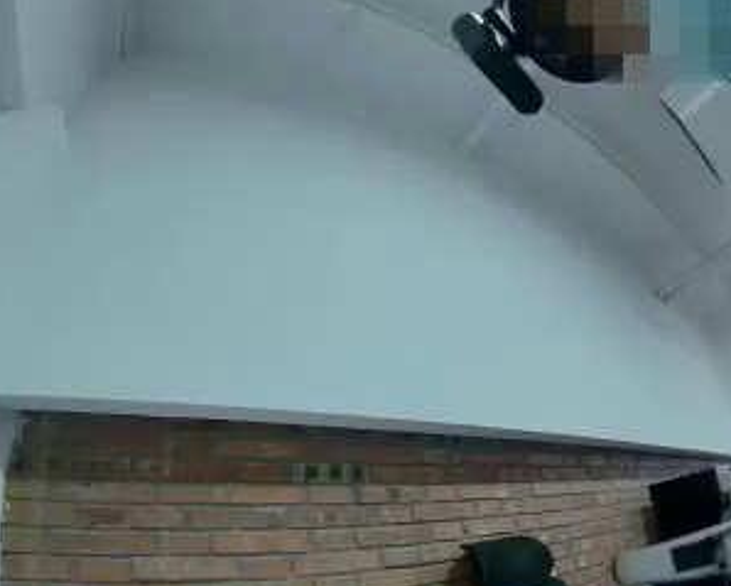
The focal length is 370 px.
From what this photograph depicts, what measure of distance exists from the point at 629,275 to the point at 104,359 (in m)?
3.144

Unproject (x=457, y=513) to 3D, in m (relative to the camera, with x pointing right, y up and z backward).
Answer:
(0.291, -0.623, -0.939)

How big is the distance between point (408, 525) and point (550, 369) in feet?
2.713

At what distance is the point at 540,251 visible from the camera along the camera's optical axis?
1885 mm

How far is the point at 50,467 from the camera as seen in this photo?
22.19 inches

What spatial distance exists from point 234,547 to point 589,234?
111.85 inches

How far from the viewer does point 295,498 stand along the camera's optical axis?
768 mm

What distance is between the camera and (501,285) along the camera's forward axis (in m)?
1.476

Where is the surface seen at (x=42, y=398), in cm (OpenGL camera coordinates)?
(-62.6, -15.7, -54.5)

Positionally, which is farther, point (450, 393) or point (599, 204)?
point (599, 204)

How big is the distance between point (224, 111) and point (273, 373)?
3.712 ft

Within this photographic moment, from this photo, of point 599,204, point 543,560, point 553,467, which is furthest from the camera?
point 599,204

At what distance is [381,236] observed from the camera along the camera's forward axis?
128.7cm

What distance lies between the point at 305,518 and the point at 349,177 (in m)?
1.176

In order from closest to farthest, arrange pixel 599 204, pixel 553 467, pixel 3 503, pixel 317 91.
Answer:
pixel 3 503
pixel 553 467
pixel 317 91
pixel 599 204

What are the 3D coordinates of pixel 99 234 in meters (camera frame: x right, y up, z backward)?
(-0.644, 0.190, -0.823)

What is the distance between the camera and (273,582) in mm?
614

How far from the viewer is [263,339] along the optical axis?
835 millimetres

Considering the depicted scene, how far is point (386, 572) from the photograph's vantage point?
2.418ft

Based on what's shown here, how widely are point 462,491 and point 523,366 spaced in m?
0.494

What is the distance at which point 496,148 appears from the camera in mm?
2161

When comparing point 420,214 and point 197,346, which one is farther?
point 420,214

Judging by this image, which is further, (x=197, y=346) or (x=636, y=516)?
(x=636, y=516)
